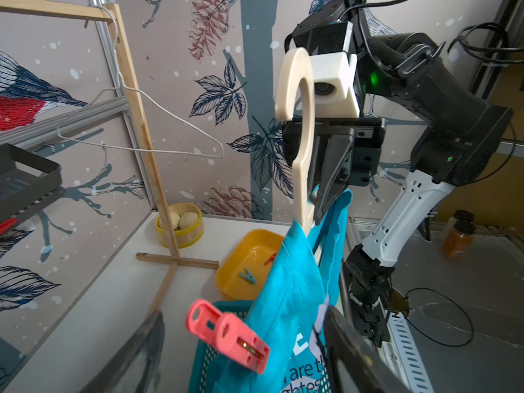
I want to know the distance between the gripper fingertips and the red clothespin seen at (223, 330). about 1.0 centimetres
